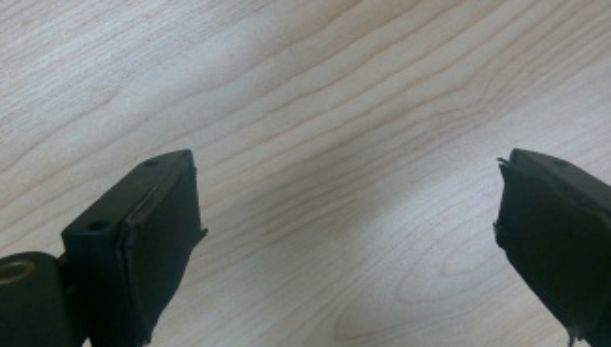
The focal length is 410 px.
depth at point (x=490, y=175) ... 164mm
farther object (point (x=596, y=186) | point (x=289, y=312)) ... point (x=289, y=312)
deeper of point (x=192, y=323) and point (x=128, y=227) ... point (x=192, y=323)
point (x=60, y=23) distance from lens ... 164mm
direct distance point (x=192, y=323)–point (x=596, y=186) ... 146mm
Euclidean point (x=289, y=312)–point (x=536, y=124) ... 128mm
